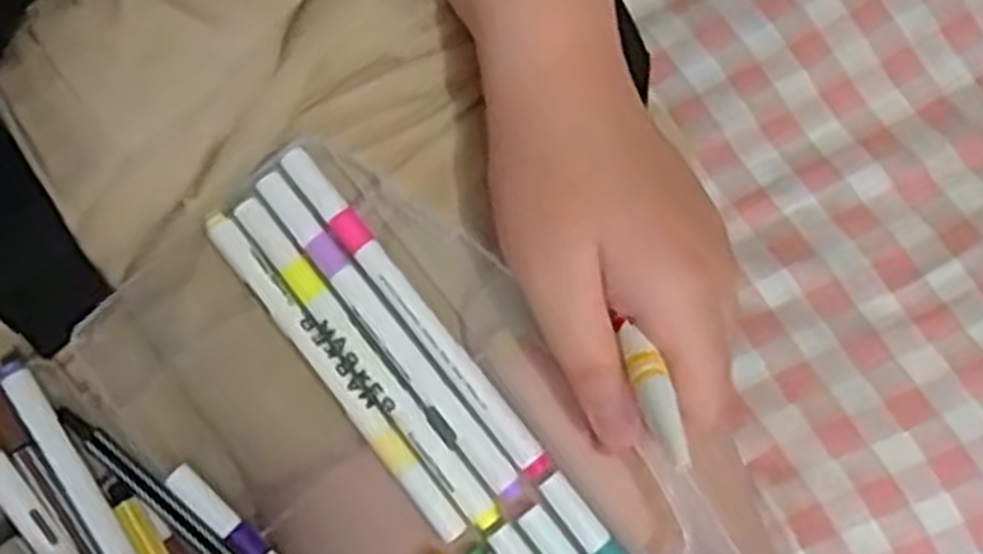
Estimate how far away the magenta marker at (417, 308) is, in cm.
33.6
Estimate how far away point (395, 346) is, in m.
0.332
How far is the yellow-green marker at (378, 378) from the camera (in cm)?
33.7
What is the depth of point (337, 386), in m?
0.333
